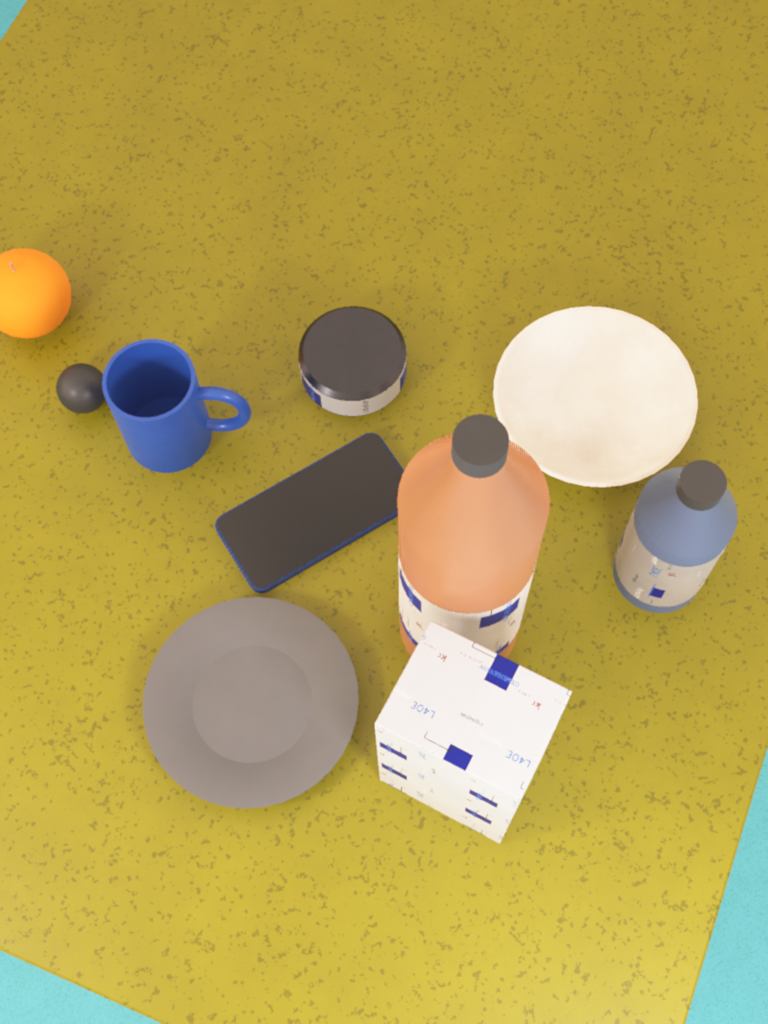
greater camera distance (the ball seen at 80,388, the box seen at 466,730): the ball
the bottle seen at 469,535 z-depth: 0.720 m
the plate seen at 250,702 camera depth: 0.942 m
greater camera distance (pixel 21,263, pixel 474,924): pixel 21,263
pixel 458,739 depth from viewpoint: 0.763 m
